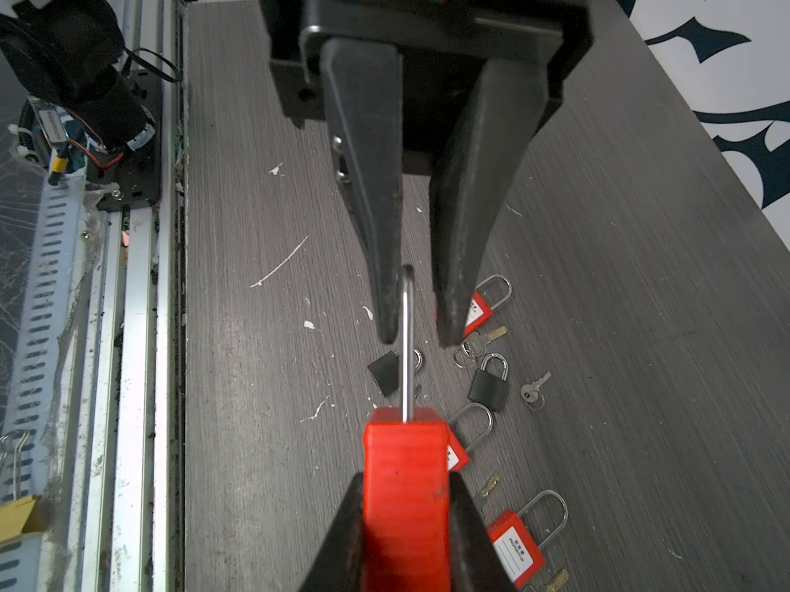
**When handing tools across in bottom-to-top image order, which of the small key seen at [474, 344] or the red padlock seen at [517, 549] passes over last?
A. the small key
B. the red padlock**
A. the small key

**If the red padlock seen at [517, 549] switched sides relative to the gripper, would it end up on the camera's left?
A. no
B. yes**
B. yes

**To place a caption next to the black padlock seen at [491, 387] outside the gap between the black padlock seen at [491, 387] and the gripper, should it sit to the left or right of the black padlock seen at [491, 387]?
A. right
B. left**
A. right

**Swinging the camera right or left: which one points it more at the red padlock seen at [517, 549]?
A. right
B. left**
A. right

